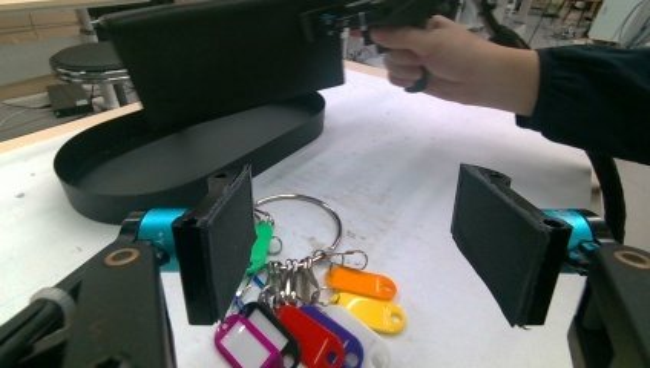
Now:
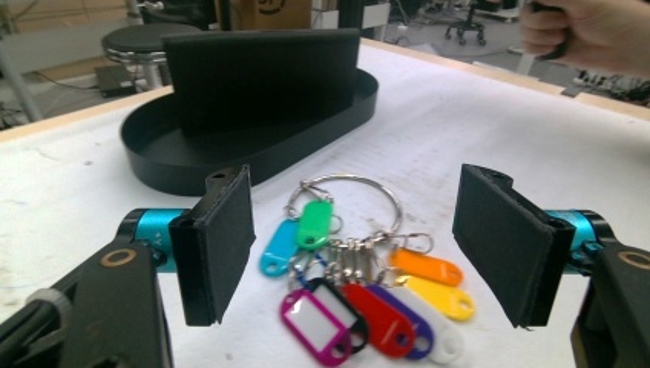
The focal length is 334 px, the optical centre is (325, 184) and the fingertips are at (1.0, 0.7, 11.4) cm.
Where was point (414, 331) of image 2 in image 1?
[344, 349]
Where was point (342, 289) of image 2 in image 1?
[276, 311]
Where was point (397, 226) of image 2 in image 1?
[336, 244]
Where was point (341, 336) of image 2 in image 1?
[272, 359]
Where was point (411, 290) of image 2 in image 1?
[344, 307]
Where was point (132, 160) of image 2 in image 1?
[68, 191]
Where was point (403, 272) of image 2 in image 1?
[339, 289]
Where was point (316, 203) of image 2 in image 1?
[258, 225]
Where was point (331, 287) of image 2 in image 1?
[265, 310]
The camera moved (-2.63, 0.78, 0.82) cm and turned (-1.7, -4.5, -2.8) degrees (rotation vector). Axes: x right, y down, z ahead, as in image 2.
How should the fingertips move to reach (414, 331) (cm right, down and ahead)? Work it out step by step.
In image 1: (344, 349)
Lens distortion: small
Without the rotation = (344, 349) rotated by (1.7, 4.5, 2.8) degrees = (362, 339)
Disparity in x = 362 − 414 = -52 px
Pixels from centre = 362 − 325 = 37 px
Depth = (focal length × move right − pixels from centre × move ahead) ÷ disparity = (334 × (-2.63) − 37 × 0.82) ÷ (-52) = (-878.42 − 30.34) ÷ (-52) = -908.76 ÷ (-52) = 17.5 cm
Right of the camera = (x − centre x) × depth ÷ focal length = (414 − 325) × 17.5 ÷ 334 = 4.7 cm
Down from the camera = (y − centre y) × depth ÷ focal length = (331 − 184) × 17.5 ÷ 334 = 7.7 cm
Offset = (right, down, depth) − fingertips = (4.7, 7.7, 17.5) − (1.0, 0.7, 11.4) = (3.7, 7.0, 6.1) cm
Would the fingertips close on that exact spot? no
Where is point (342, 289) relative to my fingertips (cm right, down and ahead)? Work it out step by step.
In image 1: (276, 311)
Lens distortion: small
Without the rotation = (276, 311) rotated by (1.7, 4.5, 2.8) degrees = (297, 297)
Disparity in x = 297 − 342 = -45 px
Pixels from centre = 297 − 325 = -28 px
Depth = (focal length × move right − pixels from centre × move ahead) ÷ disparity = (334 × (-2.63) − (-28) × 0.82) ÷ (-45) = (-878.42 − (-22.96)) ÷ (-45) = -855.46 ÷ (-45) = 19.0 cm
Right of the camera = (x − centre x) × depth ÷ focal length = (342 − 325) × 19.0 ÷ 334 = 1.0 cm
Down from the camera = (y − centre y) × depth ÷ focal length = (289 − 184) × 19.0 ÷ 334 = 6.0 cm
Offset = (right, down, depth) − fingertips = (1.0, 6.0, 19.0) − (1.0, 0.7, 11.4) = (0.0, 5.3, 7.6) cm
Would the fingertips close on that exact spot? no
